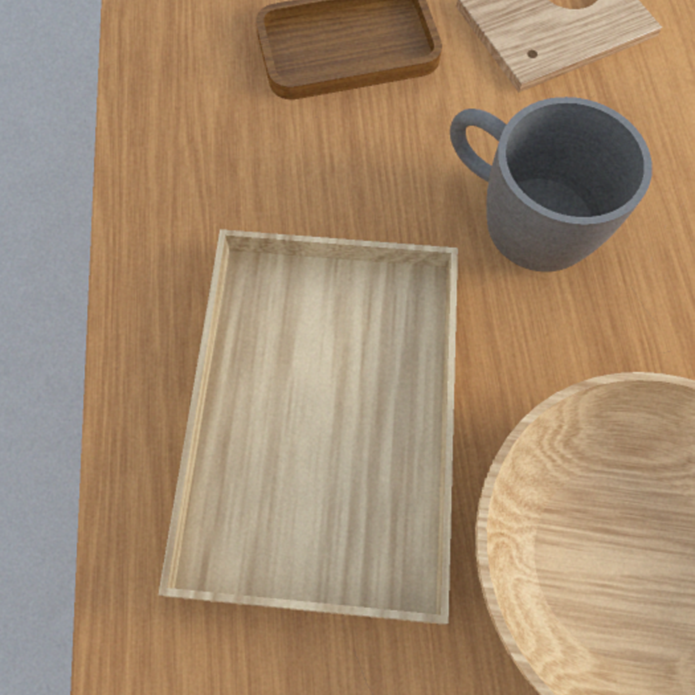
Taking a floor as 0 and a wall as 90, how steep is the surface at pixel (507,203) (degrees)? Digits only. 89
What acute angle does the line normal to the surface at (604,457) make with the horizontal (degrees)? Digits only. 56
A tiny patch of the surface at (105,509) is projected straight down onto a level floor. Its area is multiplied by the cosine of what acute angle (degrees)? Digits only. 0
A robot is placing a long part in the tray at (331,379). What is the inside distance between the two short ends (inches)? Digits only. 7.9
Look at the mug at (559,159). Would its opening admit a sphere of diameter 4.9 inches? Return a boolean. False
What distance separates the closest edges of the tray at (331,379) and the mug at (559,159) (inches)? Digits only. 1.0
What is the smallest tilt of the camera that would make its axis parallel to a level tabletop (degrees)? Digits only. 69
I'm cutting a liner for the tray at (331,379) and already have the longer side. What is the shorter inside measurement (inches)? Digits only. 5.4
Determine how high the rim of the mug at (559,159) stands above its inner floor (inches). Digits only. 2.6
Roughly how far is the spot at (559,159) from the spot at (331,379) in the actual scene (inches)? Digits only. 7.9
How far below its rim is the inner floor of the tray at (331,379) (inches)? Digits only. 0.8
